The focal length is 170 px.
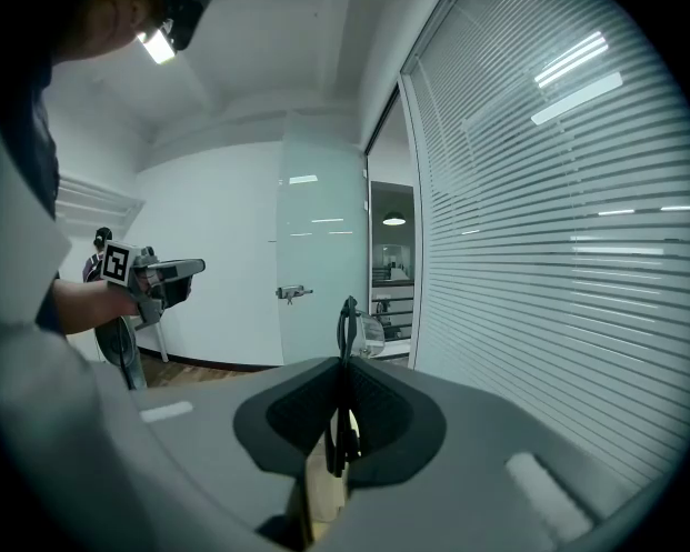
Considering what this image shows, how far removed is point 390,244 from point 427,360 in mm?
2020

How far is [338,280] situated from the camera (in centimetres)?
133.1

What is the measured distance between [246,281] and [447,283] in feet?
5.403

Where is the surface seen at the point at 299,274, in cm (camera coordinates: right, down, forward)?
(-29.8, -0.7, 107.5)

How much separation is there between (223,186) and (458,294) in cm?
209.8

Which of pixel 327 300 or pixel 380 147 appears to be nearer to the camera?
pixel 327 300

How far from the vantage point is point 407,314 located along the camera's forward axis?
6.793 feet

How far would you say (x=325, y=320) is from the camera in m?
1.259

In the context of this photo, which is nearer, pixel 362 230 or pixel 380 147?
pixel 362 230

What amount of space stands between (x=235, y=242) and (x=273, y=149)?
1043 mm

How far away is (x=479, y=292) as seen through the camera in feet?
1.385

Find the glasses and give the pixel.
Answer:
[349,321]

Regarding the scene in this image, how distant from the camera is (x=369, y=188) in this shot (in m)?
1.511

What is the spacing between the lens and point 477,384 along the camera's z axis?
38.7 cm

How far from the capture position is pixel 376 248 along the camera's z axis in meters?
2.255

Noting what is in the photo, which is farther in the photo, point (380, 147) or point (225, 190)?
point (380, 147)

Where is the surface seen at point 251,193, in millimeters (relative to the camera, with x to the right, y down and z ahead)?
(-920, -812, 1436)

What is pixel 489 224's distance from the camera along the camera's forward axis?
377 millimetres
